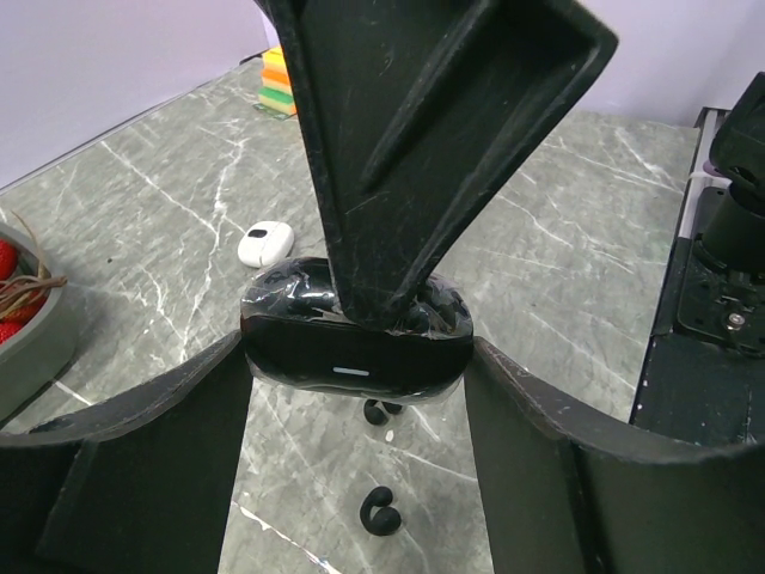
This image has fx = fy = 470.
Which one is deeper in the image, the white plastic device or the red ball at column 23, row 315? The white plastic device
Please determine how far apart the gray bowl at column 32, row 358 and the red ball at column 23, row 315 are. ~40mm
